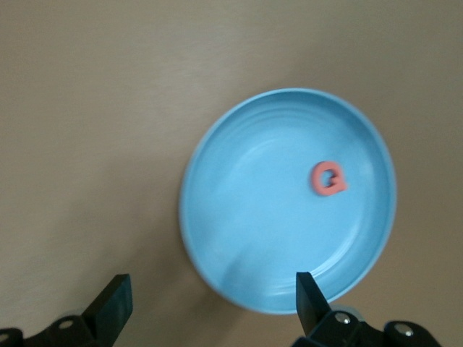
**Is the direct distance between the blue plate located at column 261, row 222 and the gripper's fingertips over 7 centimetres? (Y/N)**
Y

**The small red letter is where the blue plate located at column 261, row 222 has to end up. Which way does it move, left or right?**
Right

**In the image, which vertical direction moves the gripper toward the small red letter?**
Up

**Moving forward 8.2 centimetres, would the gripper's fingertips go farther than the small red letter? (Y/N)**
N

